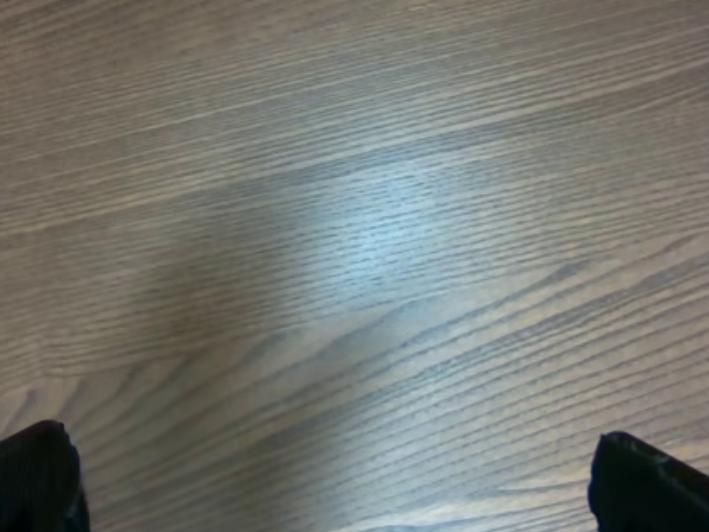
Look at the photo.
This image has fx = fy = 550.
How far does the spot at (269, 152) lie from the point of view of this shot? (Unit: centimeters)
Roughly 32.3 cm.
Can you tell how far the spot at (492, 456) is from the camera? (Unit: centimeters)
Looks like 33.1 cm.
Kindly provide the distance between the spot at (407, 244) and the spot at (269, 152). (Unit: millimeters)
They're about 98 mm apart.
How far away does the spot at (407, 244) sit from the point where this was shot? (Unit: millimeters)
329 mm from the camera.
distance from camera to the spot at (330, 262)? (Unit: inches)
12.8 in, roughly.
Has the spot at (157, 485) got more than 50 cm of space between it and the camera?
nope
